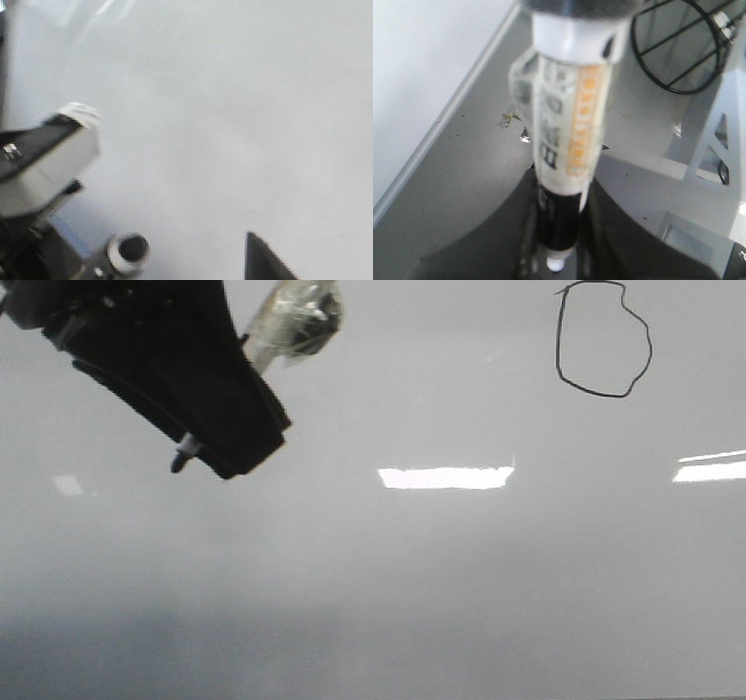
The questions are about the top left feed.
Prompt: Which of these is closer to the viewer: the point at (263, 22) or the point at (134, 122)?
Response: The point at (263, 22).

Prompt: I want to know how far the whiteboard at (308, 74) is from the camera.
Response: Approx. 39.4 centimeters.

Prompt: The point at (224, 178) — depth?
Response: Approx. 47.0 centimeters.

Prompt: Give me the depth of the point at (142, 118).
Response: Approx. 54.2 centimeters.

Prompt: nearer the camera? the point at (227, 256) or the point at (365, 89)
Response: The point at (365, 89).

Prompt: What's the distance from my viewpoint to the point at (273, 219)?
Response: Approx. 43.4 centimeters.

